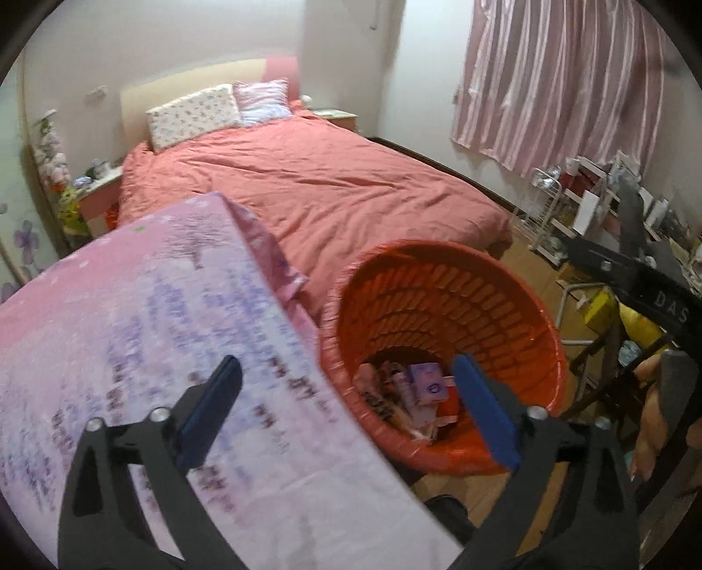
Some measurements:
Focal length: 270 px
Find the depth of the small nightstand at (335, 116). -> 198.7cm
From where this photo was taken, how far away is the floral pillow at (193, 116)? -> 135.2cm
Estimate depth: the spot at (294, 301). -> 54.0cm
